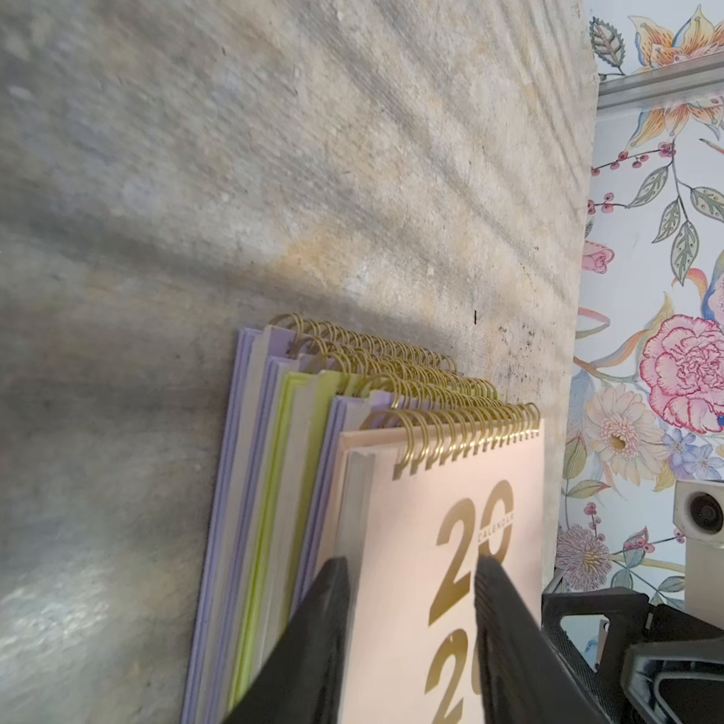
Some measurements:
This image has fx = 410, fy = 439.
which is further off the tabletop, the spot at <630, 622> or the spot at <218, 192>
the spot at <630, 622>
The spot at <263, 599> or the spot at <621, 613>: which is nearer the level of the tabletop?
the spot at <263, 599>
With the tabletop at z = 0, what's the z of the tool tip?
7.8 centimeters
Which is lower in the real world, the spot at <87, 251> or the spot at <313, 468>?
the spot at <87, 251>
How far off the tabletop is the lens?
12.5 centimeters
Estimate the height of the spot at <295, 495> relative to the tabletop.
4.0 centimeters
